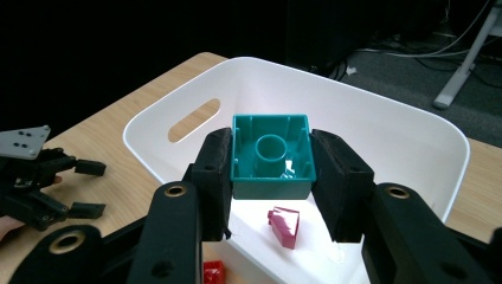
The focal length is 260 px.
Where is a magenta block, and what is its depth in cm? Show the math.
Position in the image: (284, 227)
Edge pixels: (279, 240), (285, 208)
Apparent size = √((285 − 279)² + (240 − 208)²) = 33 px
Physical size ≈ 3.6 cm
Depth = focal length × physical size / apparent size = 260 × 3.6 / 33 = 28.4 cm
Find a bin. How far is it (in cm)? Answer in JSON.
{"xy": [355, 89], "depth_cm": 24.5}
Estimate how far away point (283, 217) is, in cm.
28.3
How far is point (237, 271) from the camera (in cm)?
25.3
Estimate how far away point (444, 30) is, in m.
1.714
